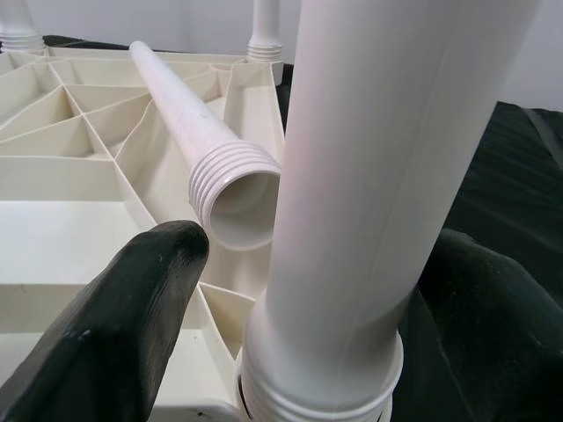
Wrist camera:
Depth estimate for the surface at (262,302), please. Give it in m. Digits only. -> 0.09
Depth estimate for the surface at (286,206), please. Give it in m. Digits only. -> 0.07
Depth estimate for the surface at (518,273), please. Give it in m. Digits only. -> 0.07
